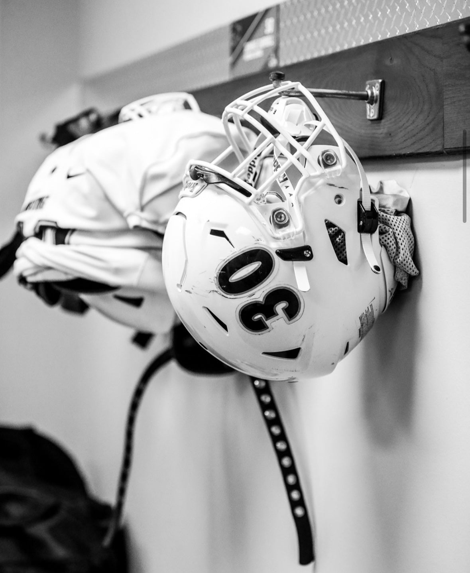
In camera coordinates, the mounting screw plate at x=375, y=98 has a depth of 1.122 metres.
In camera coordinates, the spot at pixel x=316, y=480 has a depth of 1.297 metres.
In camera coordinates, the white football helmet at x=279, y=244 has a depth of 0.996 metres.
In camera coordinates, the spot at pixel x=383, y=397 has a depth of 1.182 metres.
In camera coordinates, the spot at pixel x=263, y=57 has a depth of 1.372 metres.
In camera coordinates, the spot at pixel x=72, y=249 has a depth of 1.200 metres.
